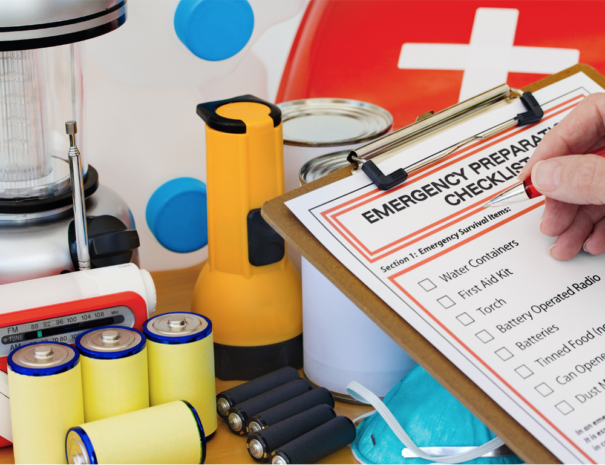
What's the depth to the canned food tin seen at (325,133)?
63.5 cm
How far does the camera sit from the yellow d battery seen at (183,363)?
50.6 cm
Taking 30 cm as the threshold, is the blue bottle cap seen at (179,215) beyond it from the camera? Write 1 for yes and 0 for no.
1
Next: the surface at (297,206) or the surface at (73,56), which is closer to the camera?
the surface at (297,206)
